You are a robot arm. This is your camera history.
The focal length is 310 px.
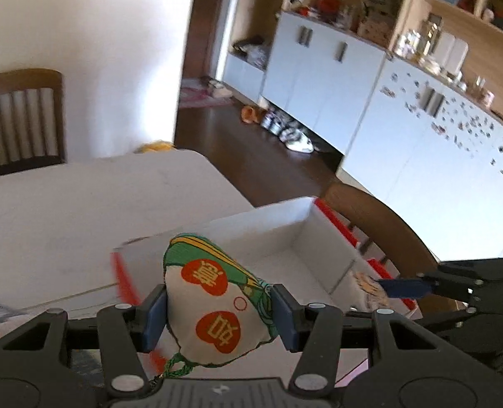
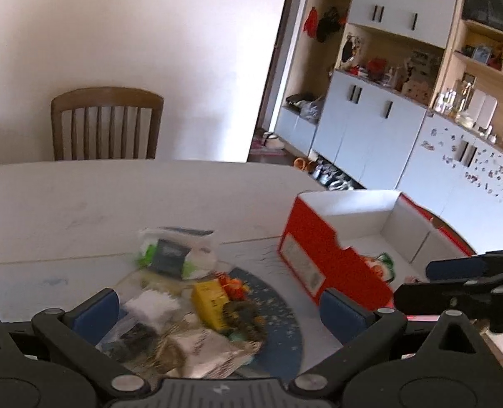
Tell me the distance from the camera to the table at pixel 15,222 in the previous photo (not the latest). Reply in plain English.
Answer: In camera coordinates, the table at pixel 15,222 in the previous photo (not the latest) has a depth of 38.9 cm.
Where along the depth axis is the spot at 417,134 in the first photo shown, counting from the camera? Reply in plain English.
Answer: From the lens, the spot at 417,134 in the first photo shown is about 164.0 cm away.
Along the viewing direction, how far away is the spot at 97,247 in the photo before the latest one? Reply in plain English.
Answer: The spot at 97,247 in the photo before the latest one is at a depth of 40.7 cm.
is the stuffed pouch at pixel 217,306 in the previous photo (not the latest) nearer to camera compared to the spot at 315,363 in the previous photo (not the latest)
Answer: No.
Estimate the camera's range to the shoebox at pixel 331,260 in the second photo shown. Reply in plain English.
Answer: The shoebox at pixel 331,260 in the second photo shown has a depth from the camera of 39.6 cm.
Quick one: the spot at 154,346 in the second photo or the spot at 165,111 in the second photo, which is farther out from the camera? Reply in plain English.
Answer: As for the spot at 165,111 in the second photo and the spot at 154,346 in the second photo, the farther away is the spot at 165,111 in the second photo.
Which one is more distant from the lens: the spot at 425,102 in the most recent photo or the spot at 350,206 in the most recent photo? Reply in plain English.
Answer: Between the spot at 425,102 in the most recent photo and the spot at 350,206 in the most recent photo, the one lying at greater depth is the spot at 425,102 in the most recent photo.
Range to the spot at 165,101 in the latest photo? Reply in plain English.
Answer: The camera sees the spot at 165,101 in the latest photo at a depth of 127.7 cm.
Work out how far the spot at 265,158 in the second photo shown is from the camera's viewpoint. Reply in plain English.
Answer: The spot at 265,158 in the second photo shown sits 295.5 cm from the camera.
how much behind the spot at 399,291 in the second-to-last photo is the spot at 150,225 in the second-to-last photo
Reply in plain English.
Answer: The extra depth of the spot at 150,225 in the second-to-last photo over the spot at 399,291 in the second-to-last photo is 21.5 cm.
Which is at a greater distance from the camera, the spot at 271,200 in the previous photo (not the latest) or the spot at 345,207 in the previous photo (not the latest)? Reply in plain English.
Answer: Measured from the camera, the farther of the spot at 271,200 in the previous photo (not the latest) and the spot at 345,207 in the previous photo (not the latest) is the spot at 271,200 in the previous photo (not the latest).
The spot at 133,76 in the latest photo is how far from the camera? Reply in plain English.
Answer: From the lens, the spot at 133,76 in the latest photo is about 114.4 cm away.
